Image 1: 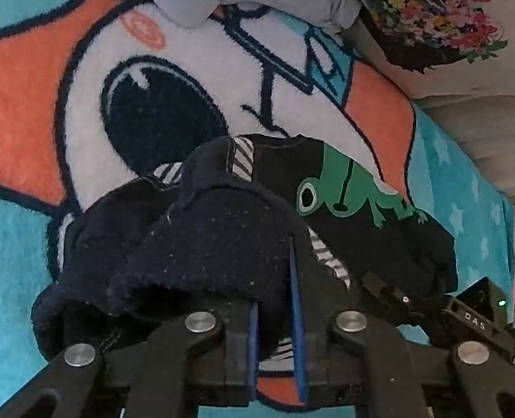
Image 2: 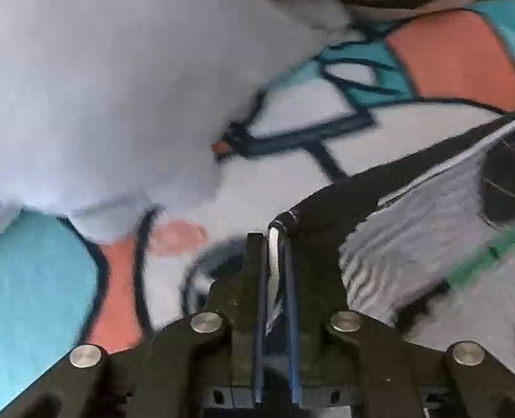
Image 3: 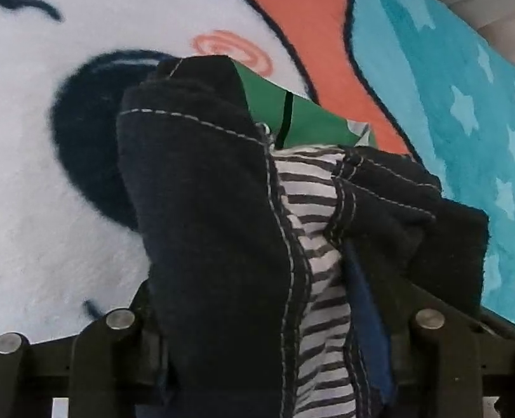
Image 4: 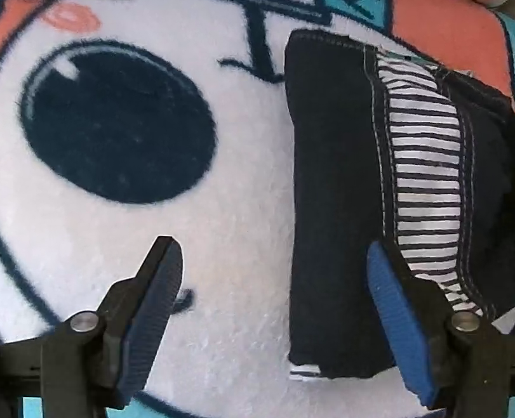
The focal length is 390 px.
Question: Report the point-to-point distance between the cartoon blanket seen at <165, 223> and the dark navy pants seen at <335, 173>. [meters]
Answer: 0.080 m.

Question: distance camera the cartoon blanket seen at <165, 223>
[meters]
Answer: 0.178 m.

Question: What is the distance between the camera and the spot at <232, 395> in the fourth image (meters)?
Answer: 0.166 m.

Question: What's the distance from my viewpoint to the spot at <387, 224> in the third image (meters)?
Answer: 0.136 m.

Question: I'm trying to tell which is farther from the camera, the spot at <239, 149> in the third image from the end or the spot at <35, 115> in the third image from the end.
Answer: The spot at <239, 149> in the third image from the end.

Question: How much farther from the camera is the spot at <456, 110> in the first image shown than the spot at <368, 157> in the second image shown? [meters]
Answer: 0.255 m.

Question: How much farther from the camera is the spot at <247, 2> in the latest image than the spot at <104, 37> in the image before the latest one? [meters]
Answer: 0.060 m.

